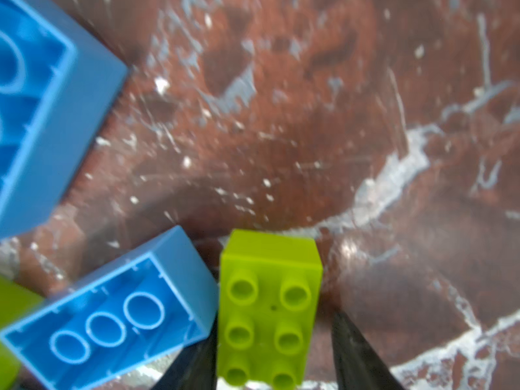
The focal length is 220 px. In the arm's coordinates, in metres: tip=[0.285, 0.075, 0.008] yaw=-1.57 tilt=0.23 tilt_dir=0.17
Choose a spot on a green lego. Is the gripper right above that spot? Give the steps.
Green lego: at (272, 269)
Where the gripper would land: (275, 321)
Offset right in the picture ~ 0.000 m
Offset up in the picture ~ 0.034 m
Picture right, in the arm's axes = (cos(yaw), sin(yaw)) = (cos(-1.57), sin(-1.57)) = (0.001, -1.000)
Picture up, in the arm's axes = (-sin(yaw), cos(yaw)) = (1.000, 0.001)
Move = offset right * picture right + offset up * picture up = 0.000 * (0.001, -1.000) + 0.034 * (1.000, 0.001) = (0.034, 0.000) m
Goal = tip + move = (0.285, 0.075) + (0.034, 0.000) = (0.319, 0.075) m
Length of the move = sqrt(0.034**2 + 0.000**2) = 0.034 m
Lined up (within 0.02 m)? 0.034 >= 0.02, so no
